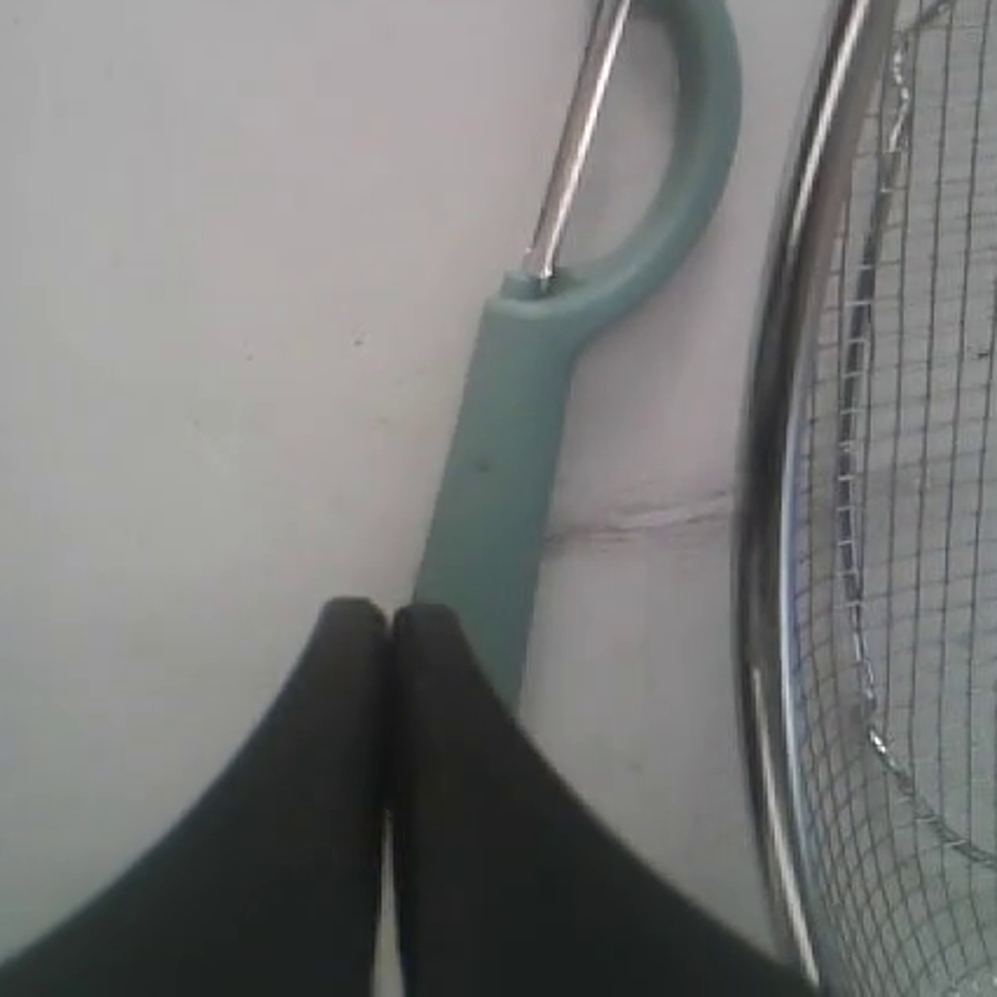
What distance is the peeler seen at 504,462 from the robot's fingertips?
1. 8cm 2. 15cm
-> 1. 8cm
Is the basket seen at 761,579 less than 3.4cm away from the gripper tips or not?
1. Yes 2. No
-> 2. No
